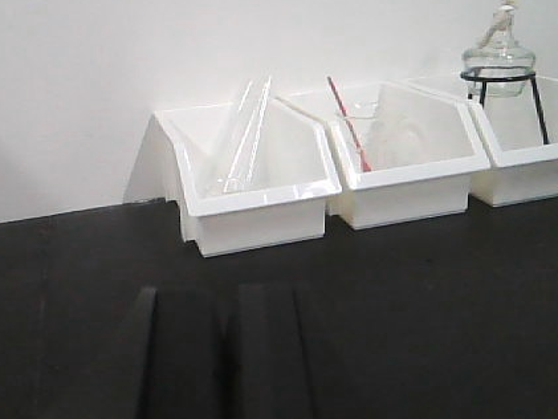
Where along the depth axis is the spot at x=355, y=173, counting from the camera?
652 millimeters

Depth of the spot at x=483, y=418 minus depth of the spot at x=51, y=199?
-376 millimeters

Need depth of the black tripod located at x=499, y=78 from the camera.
744 millimeters

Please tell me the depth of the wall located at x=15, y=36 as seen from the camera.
715 millimeters

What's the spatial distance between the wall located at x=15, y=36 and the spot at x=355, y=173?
412 millimeters

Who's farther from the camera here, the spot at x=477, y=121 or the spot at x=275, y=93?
the spot at x=275, y=93

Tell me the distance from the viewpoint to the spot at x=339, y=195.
701 millimeters

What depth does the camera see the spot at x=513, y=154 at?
694 millimeters

